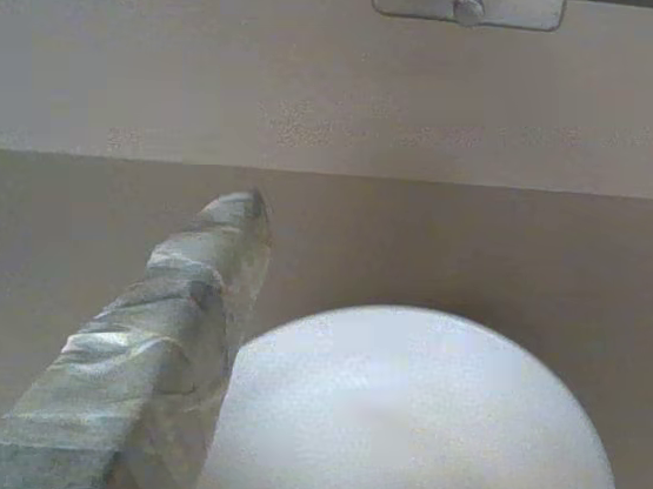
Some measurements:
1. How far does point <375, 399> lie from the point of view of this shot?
24.5 cm.
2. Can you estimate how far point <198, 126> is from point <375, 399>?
18.1 cm.
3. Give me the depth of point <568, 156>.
35.6 cm.
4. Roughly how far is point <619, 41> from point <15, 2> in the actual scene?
25.3 cm.
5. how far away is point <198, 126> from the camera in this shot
37.3 cm.
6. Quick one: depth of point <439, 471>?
24.0 cm.
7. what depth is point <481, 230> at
34.7 cm.
